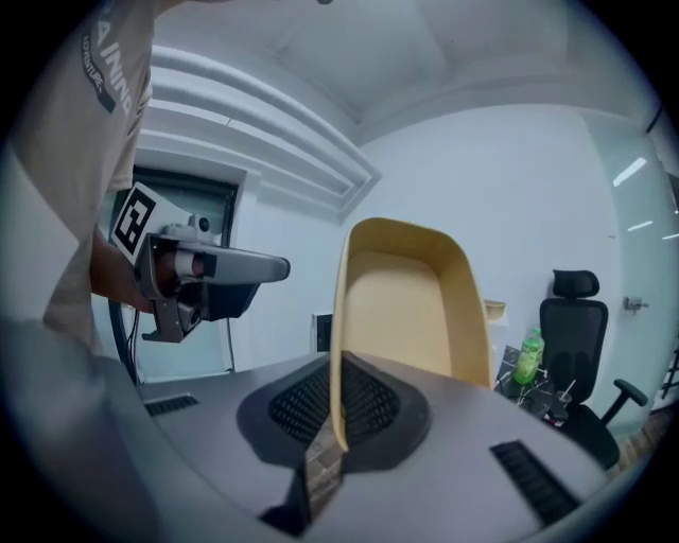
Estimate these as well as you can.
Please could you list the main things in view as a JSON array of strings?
["tan open container", "dark gripper", "gripper device with a square marker", "person in a light T-shirt", "grey surface", "green bottle", "dark table", "black office chair", "glass door", "white wall"]

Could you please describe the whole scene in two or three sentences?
A wide fisheye view shows a tan, open container tipped up on its side above a grey surface, with the dark gripper in the foreground. On the left, a person in a light printed T-shirt holds another gripper device with a black-and-white square marker on it. Behind them is a white-walled room with a black office chair, a green bottle on a dark table and a glass door on the right.

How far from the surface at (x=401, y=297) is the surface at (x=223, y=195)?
1.547 m

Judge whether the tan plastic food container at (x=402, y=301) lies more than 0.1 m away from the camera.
Yes

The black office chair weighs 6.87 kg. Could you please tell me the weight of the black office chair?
6.87 kg

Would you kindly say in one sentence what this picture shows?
It shows a tan container tipped up at a hand-held or wrist-mounted gripper, while a person on the left holds a similar device in a white-walled room.

